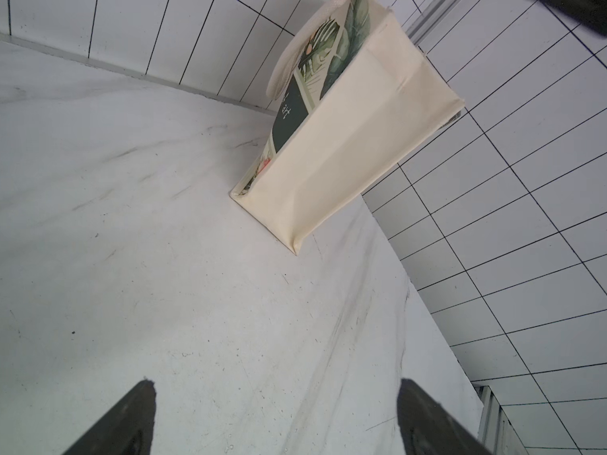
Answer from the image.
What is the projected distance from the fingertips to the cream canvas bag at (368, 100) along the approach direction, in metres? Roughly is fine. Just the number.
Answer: 0.26
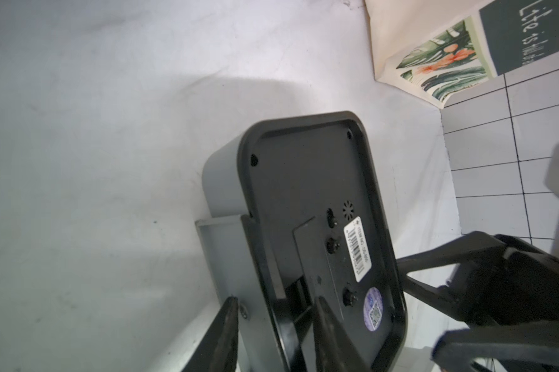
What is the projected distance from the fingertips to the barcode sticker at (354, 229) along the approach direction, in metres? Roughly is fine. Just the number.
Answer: 0.04
